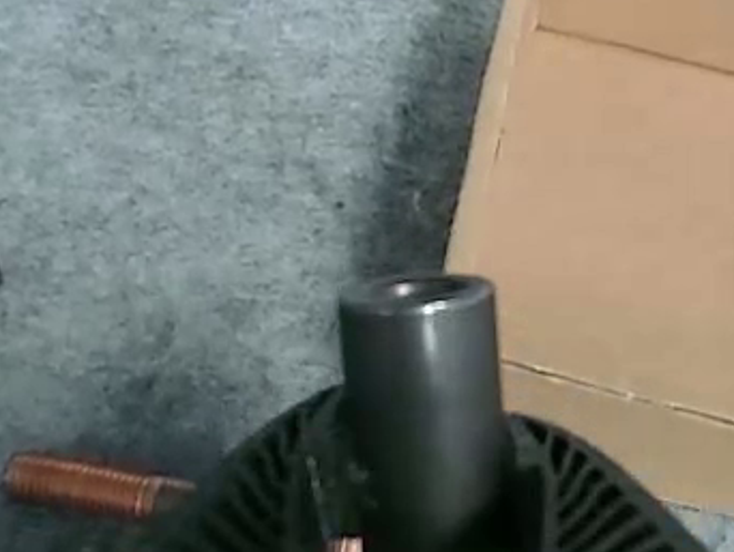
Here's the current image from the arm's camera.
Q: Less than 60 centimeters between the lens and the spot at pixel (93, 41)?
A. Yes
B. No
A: A
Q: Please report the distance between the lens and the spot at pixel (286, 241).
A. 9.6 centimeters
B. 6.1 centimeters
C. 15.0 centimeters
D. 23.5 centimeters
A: D
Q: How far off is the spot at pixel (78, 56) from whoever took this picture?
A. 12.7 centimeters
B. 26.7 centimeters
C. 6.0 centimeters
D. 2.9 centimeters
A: B
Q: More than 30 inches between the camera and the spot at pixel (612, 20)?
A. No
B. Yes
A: A
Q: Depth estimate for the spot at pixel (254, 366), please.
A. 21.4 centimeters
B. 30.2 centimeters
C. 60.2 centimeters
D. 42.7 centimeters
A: A
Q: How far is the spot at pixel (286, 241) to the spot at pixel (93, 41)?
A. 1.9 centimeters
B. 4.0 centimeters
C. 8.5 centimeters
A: C
